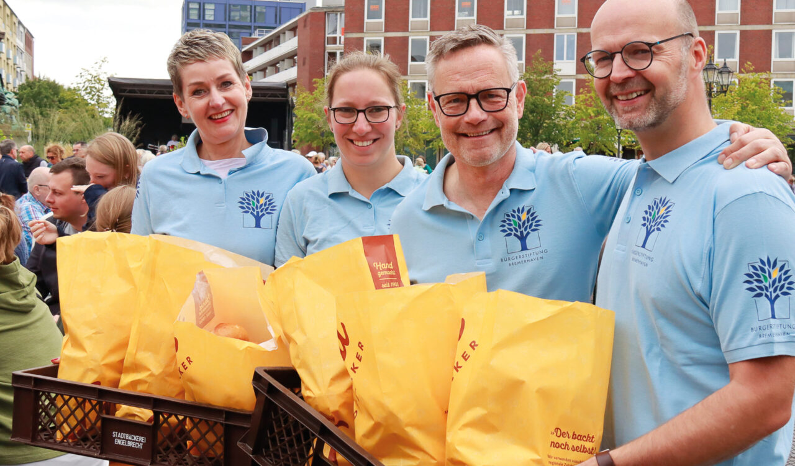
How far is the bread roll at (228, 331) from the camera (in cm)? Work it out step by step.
Endpoints: (213, 330), (248, 337)
Actual span ≈ 10.2 cm
Span in pixels = √((248 - 213)² + (337 - 330)²) = 36 px
Focal length ≈ 670 px
Distance from the camera = focal length × actual span / span in pixels = 670 × 10.2 / 36 = 189.8 cm
